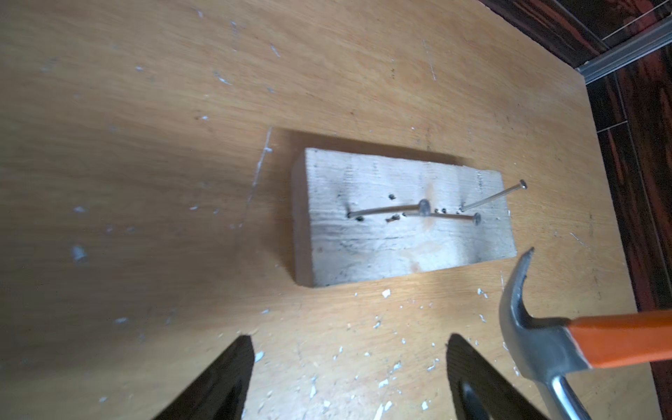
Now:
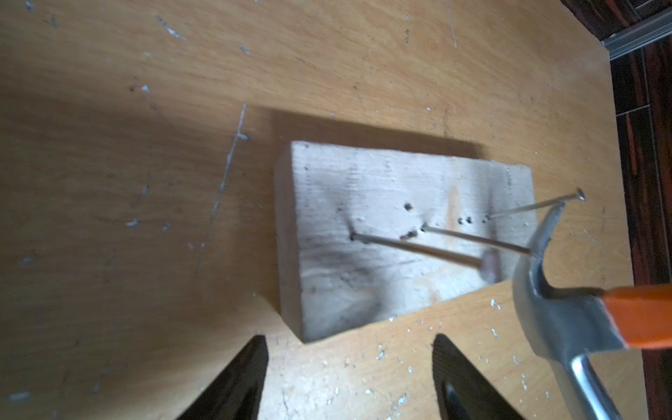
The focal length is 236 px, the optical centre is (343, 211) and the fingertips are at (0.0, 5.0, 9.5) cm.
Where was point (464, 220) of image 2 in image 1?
[439, 210]
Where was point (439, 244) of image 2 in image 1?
[418, 227]
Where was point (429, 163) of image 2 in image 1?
[408, 166]
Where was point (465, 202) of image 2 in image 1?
[440, 196]
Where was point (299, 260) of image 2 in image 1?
[310, 228]
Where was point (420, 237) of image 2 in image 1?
[402, 220]
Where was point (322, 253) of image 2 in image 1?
[327, 224]
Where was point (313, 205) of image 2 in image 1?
[320, 191]
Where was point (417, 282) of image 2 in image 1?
[400, 254]
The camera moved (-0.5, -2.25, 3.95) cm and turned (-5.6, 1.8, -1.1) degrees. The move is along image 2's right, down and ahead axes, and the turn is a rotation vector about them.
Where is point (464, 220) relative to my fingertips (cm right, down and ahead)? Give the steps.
Same point in image 1: (439, 210)
Lens distortion: small
Corrected for the turn = (439, 210) rotated by (5.6, -1.8, 1.1) degrees = (431, 189)
Disparity in x = 431 - 464 = -33 px
Pixels from centre = 431 - 343 = 88 px
Depth = (focal length × move right - pixels from centre × move ahead) / disparity = (236 × (-0.5) - 88 × 3.95) / (-33) = (-118 - 347.6) / (-33) = -465.6 / (-33) = 14.1 cm
Right of the camera = (x - centre x) × depth / focal length = (464 - 343) × 14.1 / 236 = 7.2 cm
Down from the camera = (y - centre y) × depth / focal length = (220 - 211) × 14.1 / 236 = 0.5 cm
Offset = (right, down, depth) - fingertips = (7.2, 0.5, 14.1) - (0.0, 5.0, 9.5) = (7.2, -4.5, 4.6) cm
Between the fingers? no
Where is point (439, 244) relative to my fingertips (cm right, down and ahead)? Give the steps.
Same point in image 1: (418, 227)
Lens distortion: small
Corrected for the turn = (418, 227) rotated by (5.6, -1.8, 1.1) degrees = (410, 205)
Disparity in y = 205 - 244 = -39 px
Pixels from centre = 205 - 211 = -6 px
Depth = (focal length × move down - pixels from centre × move ahead) / disparity = (236 × (-2.25) - (-6) × 3.95) / (-39) = (-531 - (-23.7)) / (-39) = -507.3 / (-39) = 13.0 cm
Right of the camera = (x - centre x) × depth / focal length = (439 - 343) × 13.0 / 236 = 5.3 cm
Down from the camera = (y - centre y) × depth / focal length = (244 - 211) × 13.0 / 236 = 1.8 cm
Offset = (right, down, depth) - fingertips = (5.3, 1.8, 13.0) - (0.0, 5.0, 9.5) = (5.3, -3.2, 3.5) cm
Between the fingers? no
